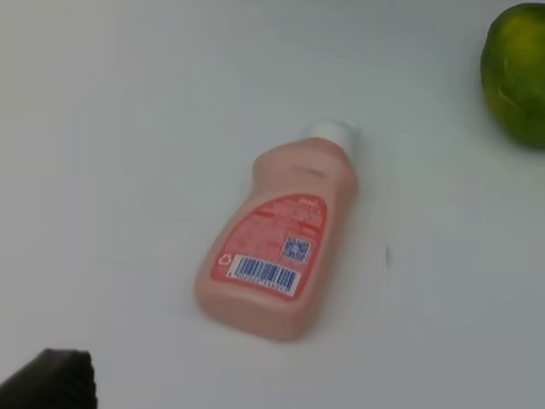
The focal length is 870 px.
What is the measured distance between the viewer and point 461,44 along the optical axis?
1.590 feet

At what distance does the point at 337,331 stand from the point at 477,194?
10.2 centimetres

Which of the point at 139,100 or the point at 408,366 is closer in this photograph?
the point at 408,366

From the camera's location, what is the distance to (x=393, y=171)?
437 millimetres

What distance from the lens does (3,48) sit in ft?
1.639

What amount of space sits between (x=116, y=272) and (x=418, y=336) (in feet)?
0.462

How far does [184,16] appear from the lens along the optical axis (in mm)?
509

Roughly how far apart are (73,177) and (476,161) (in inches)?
7.95

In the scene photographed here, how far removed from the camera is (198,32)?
501mm

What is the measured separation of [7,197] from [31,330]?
0.075 m

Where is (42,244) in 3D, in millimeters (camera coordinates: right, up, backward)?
(-107, -18, -425)

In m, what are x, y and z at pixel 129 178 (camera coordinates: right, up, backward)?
(-0.071, 0.013, -0.444)

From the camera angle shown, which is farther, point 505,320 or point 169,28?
point 169,28

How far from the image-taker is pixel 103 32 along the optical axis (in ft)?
1.654

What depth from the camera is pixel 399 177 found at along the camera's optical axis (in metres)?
0.435

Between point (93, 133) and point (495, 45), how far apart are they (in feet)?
0.687

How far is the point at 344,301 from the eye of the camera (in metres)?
0.397

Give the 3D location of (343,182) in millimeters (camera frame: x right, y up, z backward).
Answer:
(33, 10, -406)

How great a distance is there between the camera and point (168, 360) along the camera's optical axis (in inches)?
15.23

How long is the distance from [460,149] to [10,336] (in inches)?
9.03
